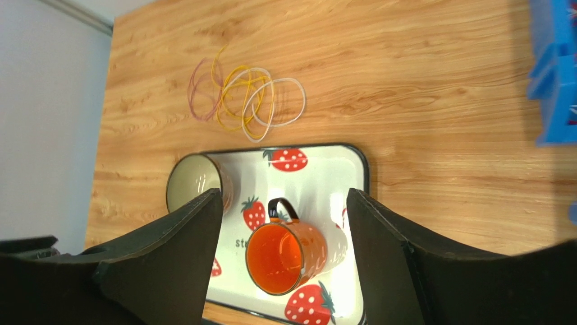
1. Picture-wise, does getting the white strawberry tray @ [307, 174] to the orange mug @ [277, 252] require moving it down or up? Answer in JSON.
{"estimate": "down"}
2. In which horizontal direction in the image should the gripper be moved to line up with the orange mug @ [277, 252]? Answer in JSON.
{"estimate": "left"}
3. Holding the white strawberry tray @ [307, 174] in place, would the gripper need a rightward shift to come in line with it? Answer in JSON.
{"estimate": true}
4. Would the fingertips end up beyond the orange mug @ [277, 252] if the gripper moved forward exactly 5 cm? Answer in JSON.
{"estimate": false}
